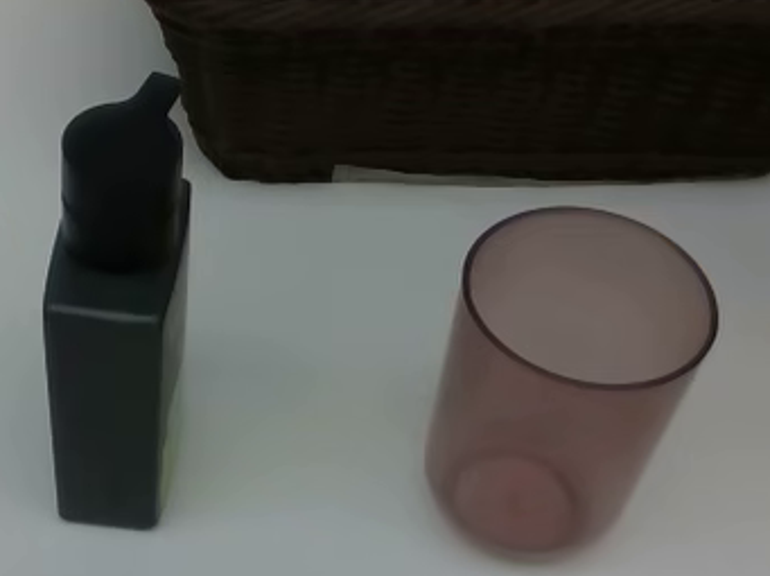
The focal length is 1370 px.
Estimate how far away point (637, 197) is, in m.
0.548
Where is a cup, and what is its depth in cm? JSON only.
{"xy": [570, 385], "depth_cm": 35.9}
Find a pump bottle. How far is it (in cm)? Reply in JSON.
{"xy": [116, 353], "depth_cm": 37.2}
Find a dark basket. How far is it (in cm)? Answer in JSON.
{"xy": [504, 37], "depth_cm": 47.7}
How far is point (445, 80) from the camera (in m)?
0.498
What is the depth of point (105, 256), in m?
0.368
